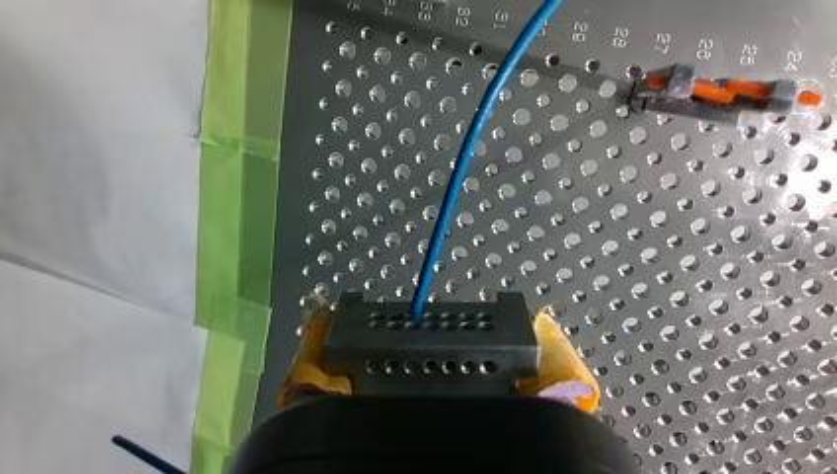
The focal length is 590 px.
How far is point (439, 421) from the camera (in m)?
0.09
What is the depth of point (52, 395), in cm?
44.9
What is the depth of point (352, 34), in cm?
32.5
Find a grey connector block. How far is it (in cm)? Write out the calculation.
Location: (431, 328)
Edges: (324, 343), (535, 343)
Size in pixels = 535 - 324 = 211 px
Physical size ≈ 4.4 cm
Distance = focal length * physical size / size in pixels = 590 * 4.4 / 211 = 12.3 cm
